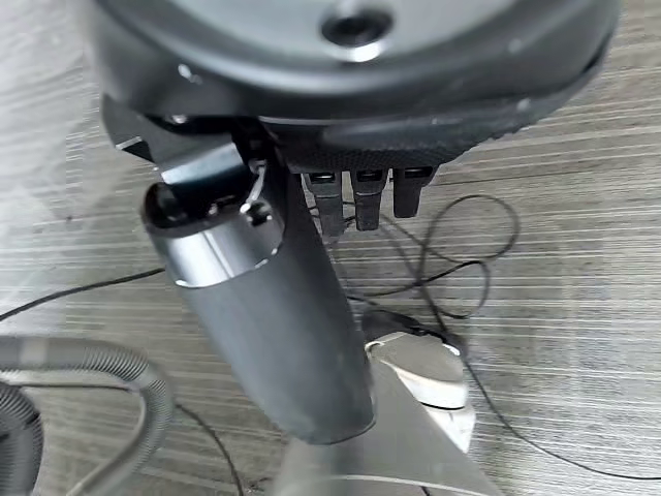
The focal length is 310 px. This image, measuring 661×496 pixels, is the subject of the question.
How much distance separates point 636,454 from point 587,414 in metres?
0.08

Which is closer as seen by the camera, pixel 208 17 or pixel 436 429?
pixel 208 17

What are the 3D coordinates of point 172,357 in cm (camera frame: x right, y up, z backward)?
(-38.2, -24.2, -75.5)

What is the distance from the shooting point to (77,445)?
2.636 feet

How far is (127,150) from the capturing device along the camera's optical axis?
66 millimetres

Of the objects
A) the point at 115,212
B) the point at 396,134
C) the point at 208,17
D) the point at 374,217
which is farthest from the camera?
the point at 115,212

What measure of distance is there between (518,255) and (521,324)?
0.12 metres

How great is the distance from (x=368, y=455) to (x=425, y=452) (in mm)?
26

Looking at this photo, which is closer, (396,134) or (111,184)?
(396,134)

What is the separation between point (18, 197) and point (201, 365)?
3.155 ft

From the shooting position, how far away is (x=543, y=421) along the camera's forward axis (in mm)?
510

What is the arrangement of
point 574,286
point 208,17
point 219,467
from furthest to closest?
point 219,467 > point 574,286 > point 208,17

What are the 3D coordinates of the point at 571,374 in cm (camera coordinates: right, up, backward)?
(39.5, -19.2, -50.8)

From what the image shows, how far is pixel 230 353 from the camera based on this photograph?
0.08 metres

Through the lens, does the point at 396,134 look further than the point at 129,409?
No

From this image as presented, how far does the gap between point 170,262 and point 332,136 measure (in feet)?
0.15

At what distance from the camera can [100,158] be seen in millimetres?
957

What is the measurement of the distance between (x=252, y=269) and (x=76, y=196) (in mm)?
1192

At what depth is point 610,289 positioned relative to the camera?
1.665 feet

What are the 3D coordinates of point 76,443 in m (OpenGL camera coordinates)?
(-0.663, -0.489, -0.805)

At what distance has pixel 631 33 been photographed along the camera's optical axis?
55.4cm

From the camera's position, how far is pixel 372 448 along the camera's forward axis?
0.14 metres

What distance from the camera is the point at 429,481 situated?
0.12 metres
